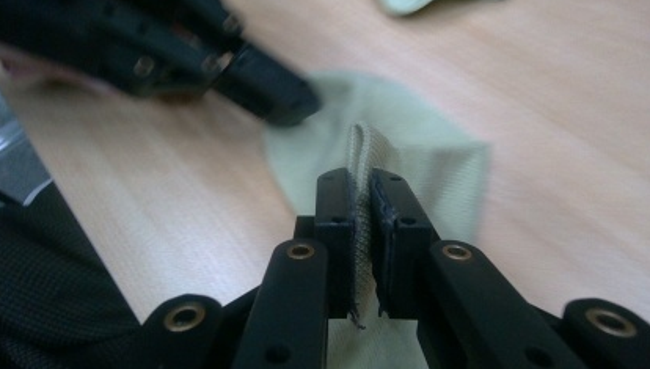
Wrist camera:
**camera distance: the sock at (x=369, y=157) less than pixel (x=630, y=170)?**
Yes.

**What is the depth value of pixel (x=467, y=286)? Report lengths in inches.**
~2.3 inches.

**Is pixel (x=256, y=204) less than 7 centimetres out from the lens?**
No.

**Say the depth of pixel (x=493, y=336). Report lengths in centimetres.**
~4.8 centimetres.

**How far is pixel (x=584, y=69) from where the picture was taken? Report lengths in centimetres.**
~16.2 centimetres.

